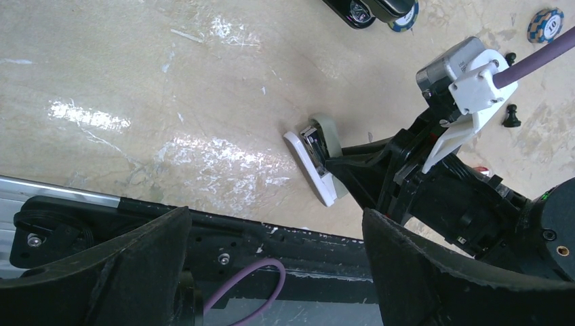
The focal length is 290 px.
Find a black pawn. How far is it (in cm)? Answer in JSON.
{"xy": [512, 122], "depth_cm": 42.4}
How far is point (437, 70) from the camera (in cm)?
16.0
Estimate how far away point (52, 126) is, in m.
0.233
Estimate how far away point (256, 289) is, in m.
0.379
